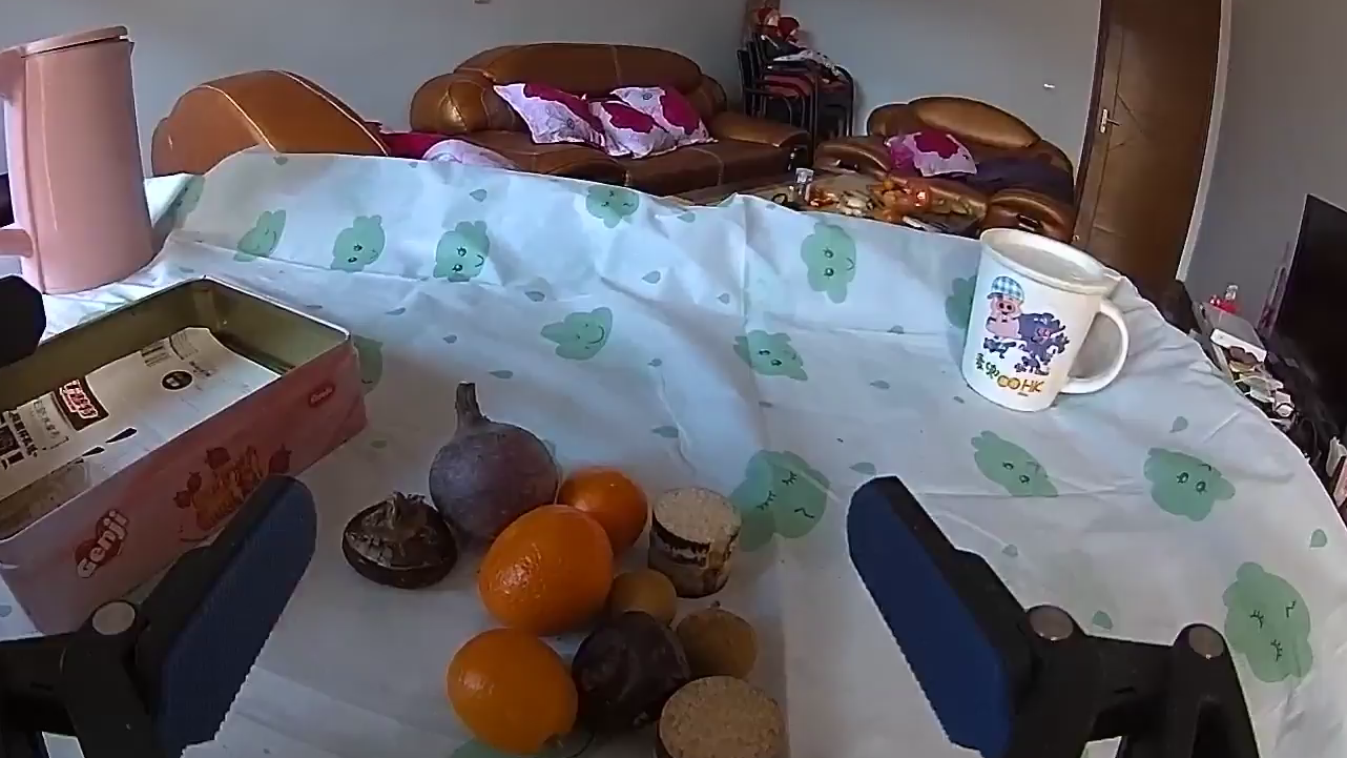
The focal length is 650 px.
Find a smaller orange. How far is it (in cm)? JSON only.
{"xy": [603, 493], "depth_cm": 22.9}
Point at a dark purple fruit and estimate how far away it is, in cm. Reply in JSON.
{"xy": [633, 664], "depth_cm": 16.1}
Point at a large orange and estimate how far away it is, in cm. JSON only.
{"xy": [545, 574], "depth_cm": 18.7}
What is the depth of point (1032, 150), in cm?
299.5
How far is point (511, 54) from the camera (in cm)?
288.0
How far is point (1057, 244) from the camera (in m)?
0.355
